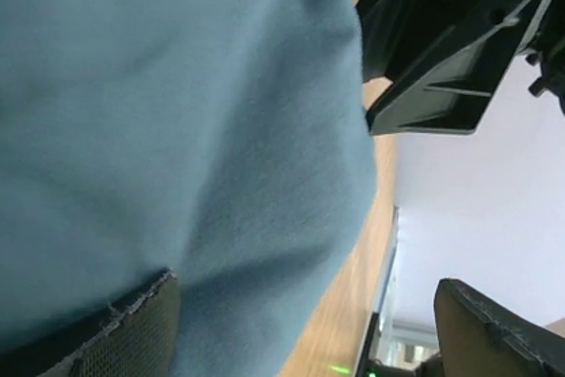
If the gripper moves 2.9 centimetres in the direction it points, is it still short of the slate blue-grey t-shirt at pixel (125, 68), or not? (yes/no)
No
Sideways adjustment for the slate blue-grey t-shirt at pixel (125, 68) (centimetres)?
Left: 3.7 centimetres
